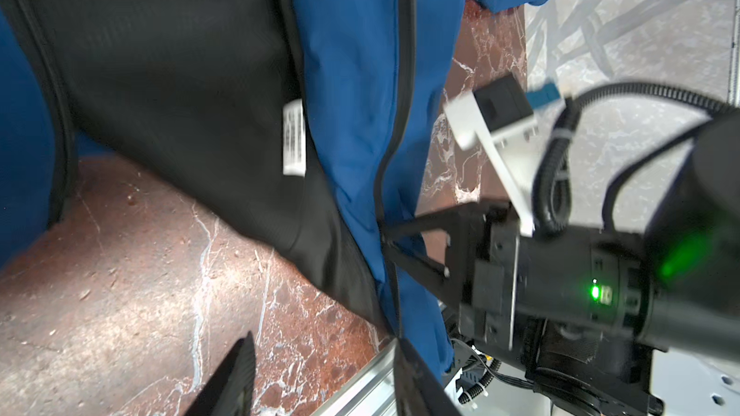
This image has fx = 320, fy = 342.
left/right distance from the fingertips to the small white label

Roughly 15 mm to the left.

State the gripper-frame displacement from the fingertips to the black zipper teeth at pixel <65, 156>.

Head 105 mm to the left, 36 mm up and 60 mm forward.

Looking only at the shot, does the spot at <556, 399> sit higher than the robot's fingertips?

No.

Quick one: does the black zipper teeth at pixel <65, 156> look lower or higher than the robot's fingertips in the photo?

The black zipper teeth at pixel <65, 156> is higher in the photo.

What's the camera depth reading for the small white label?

I'd estimate 194 mm.

